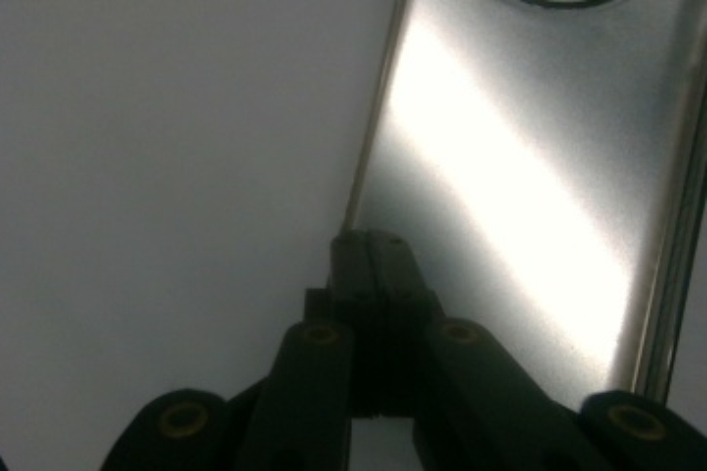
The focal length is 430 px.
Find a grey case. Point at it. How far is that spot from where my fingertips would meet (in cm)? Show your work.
Where the fingertips would meet: pixel (361, 260), depth ~ 11.2 cm
Grey case: pixel (535, 161), depth ~ 10.9 cm
Forward = object depth - fingertip depth = 10.9 - 11.2 = -0.3 cm
Right of the fingertips ~ 4.4 cm
Down from the fingertips ~ -2.5 cm
Total distance = sqrt(forward**2 + right**2 + down**2) = sqrt((-0.3)**2 + 4.4**2 + (-2.5)**2) = 5.1 cm
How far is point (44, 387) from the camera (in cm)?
12.3
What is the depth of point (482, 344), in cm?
6.6
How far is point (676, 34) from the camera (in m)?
0.106
